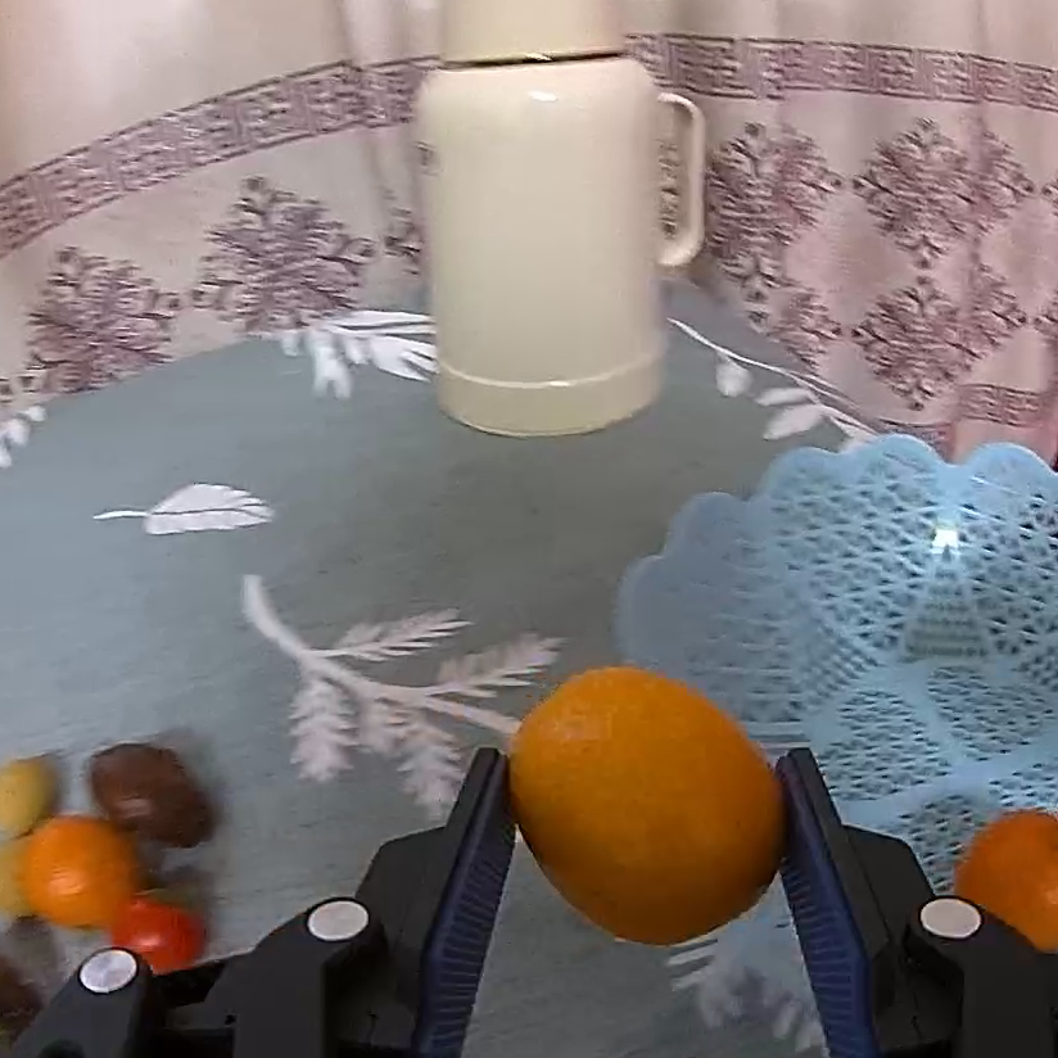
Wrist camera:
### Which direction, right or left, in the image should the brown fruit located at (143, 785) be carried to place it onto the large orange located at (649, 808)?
right

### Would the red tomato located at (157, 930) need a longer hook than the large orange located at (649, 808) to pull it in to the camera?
yes

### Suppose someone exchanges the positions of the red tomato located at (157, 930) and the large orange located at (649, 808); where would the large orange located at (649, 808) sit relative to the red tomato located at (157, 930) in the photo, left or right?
left

